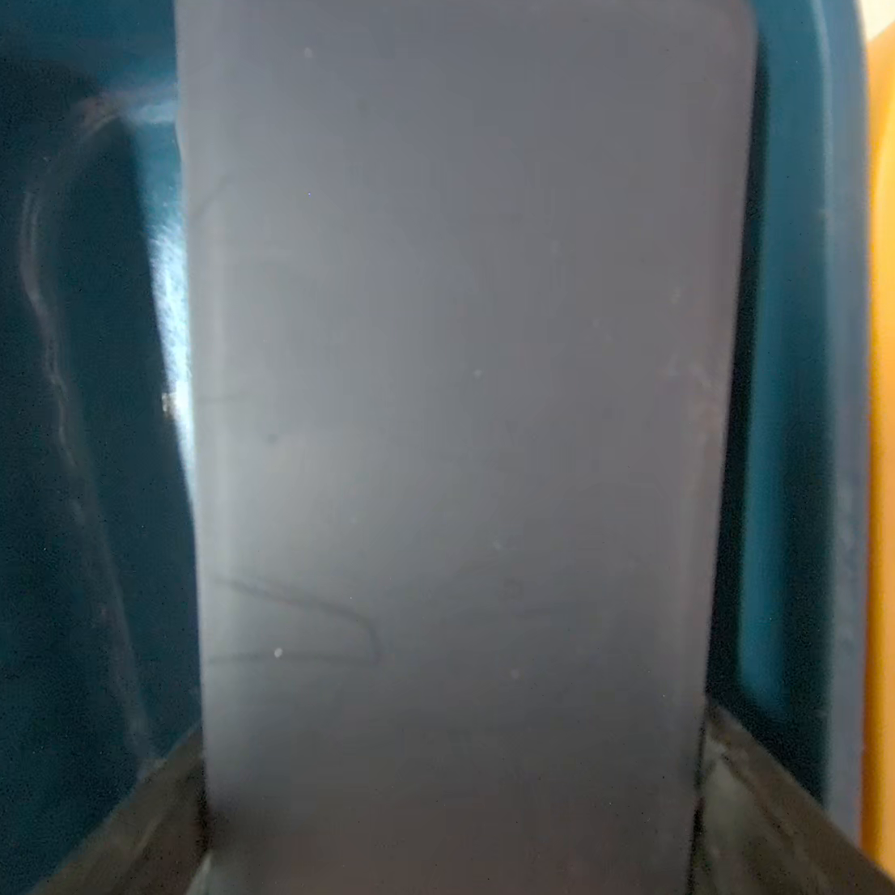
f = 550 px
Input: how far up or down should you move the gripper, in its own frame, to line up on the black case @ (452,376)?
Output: A correction of 6.3cm up.
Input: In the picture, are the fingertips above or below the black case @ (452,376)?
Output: In the picture, the fingertips are below the black case @ (452,376).
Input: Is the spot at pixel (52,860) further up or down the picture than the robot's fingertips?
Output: The spot at pixel (52,860) is further down in the picture.
